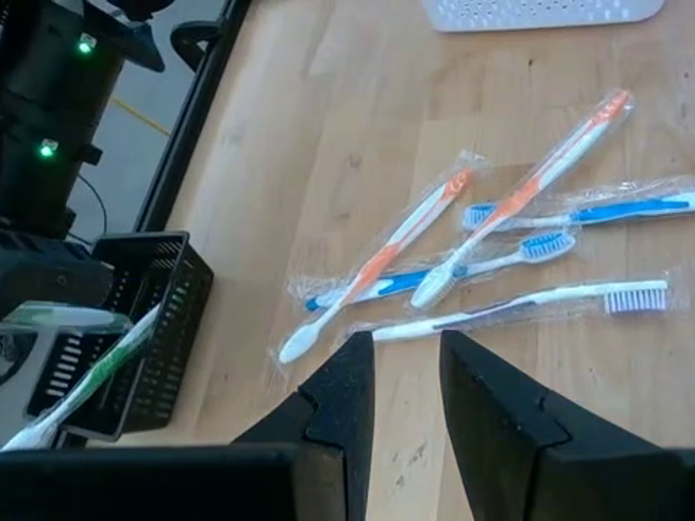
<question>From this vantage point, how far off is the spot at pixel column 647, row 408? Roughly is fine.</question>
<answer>Approximately 9 inches.</answer>
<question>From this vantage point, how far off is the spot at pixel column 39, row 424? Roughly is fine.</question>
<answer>Approximately 13 inches.</answer>
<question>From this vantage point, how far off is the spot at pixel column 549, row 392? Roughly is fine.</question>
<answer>Approximately 3 inches.</answer>
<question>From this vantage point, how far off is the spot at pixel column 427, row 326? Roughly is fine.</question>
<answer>Approximately 12 inches.</answer>
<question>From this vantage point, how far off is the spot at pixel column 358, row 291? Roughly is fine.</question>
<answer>Approximately 13 inches.</answer>
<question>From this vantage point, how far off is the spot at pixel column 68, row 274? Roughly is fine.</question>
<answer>Approximately 9 inches.</answer>
